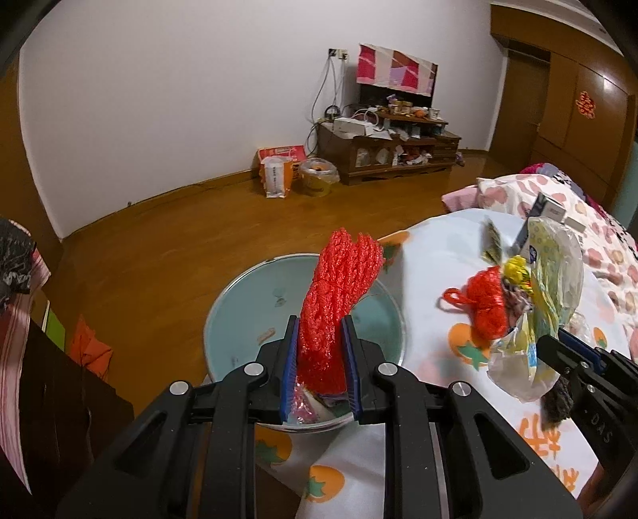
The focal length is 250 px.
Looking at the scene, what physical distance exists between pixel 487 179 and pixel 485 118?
320.1 centimetres

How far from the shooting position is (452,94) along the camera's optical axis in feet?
7.154

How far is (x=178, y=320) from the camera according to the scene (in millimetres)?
917

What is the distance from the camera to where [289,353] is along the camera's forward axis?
0.298 ft

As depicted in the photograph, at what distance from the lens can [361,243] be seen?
0.518 ft

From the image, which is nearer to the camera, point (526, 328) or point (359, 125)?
point (526, 328)

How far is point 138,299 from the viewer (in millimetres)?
966

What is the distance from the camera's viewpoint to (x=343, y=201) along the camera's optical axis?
163.9 centimetres

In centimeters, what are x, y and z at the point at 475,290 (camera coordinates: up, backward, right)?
(-3.4, -24.9, 18.6)

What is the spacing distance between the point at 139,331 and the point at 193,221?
2.675ft

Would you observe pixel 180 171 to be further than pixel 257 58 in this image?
Yes

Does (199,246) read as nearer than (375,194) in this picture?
Yes

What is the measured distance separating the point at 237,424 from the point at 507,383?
15.5 centimetres

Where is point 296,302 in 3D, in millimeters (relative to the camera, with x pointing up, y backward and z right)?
(-61, -378, -36)

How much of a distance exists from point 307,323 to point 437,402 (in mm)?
68

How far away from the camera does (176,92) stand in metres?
1.158

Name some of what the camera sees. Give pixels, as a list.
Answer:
- red mesh net (335, 308)

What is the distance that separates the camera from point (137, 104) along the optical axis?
105.0 centimetres
